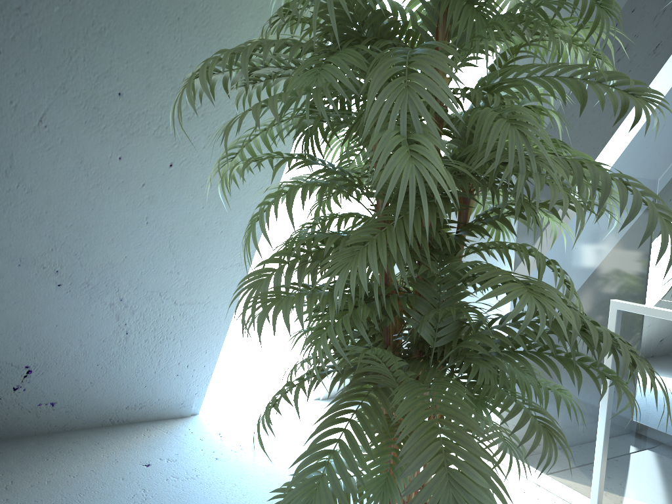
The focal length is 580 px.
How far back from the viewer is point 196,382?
9.29ft

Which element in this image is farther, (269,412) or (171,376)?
(171,376)

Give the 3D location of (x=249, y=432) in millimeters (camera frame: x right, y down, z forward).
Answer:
(-425, 881, 2847)

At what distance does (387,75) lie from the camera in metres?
0.94

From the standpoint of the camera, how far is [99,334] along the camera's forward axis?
2.36 m

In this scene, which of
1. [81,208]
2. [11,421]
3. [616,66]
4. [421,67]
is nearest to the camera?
[421,67]

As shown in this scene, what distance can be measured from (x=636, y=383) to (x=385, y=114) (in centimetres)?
169

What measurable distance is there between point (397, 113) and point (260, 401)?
263cm

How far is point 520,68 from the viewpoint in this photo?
1184 millimetres

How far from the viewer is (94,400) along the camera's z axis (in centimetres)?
264

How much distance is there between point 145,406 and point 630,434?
6.94 ft

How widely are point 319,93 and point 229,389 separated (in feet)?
8.61

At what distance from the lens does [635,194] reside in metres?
0.95

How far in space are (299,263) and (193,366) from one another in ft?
5.89

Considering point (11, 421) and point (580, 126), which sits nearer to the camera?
point (580, 126)

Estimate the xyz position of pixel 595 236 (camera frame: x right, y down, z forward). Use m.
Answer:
(1.00, -0.06, 2.25)

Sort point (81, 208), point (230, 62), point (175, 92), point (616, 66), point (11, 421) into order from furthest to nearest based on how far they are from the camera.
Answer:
point (11, 421), point (616, 66), point (81, 208), point (175, 92), point (230, 62)

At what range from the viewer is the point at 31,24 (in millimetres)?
1496

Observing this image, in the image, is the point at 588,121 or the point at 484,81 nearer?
the point at 484,81

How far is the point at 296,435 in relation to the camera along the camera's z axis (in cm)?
284

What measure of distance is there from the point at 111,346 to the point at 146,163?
3.07ft

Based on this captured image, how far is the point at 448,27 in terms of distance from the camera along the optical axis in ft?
3.93

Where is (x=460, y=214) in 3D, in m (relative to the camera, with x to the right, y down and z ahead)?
(0.27, -0.08, 1.26)
